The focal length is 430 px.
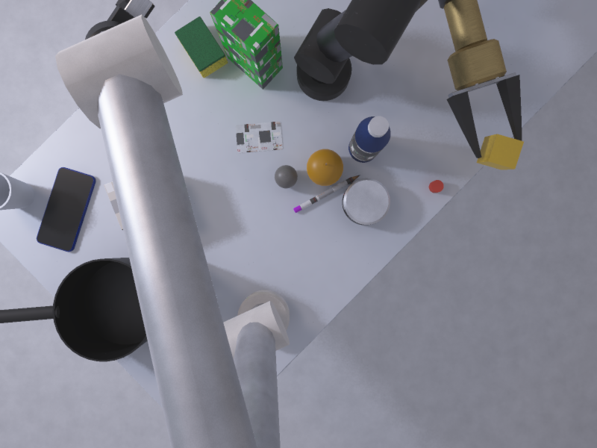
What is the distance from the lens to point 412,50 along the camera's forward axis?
81.7cm

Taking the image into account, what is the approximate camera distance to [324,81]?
719mm

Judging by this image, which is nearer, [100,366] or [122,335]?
[122,335]

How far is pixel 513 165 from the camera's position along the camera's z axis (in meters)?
0.688

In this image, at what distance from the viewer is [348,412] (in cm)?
153.8

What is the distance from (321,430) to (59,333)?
3.639 ft

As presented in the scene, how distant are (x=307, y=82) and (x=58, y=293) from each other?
22.19 inches

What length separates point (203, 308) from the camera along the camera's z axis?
30.3 cm

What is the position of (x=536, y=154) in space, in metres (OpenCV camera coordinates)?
(0.872, -0.253, 1.567)

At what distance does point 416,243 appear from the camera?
61.31 inches

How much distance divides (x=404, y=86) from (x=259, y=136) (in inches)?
11.55

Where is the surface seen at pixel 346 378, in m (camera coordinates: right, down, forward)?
(0.174, 0.559, 1.542)

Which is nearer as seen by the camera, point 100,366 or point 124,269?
point 124,269

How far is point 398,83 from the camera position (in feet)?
2.674

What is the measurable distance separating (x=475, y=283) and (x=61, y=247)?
1333mm

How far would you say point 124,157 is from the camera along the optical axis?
328mm

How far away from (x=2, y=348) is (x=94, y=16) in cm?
126.3

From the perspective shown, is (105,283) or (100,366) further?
(100,366)

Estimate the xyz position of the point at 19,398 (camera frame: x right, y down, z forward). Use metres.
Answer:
(-1.006, 0.629, 1.543)

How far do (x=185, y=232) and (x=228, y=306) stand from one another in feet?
1.661

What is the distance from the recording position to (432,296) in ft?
5.088
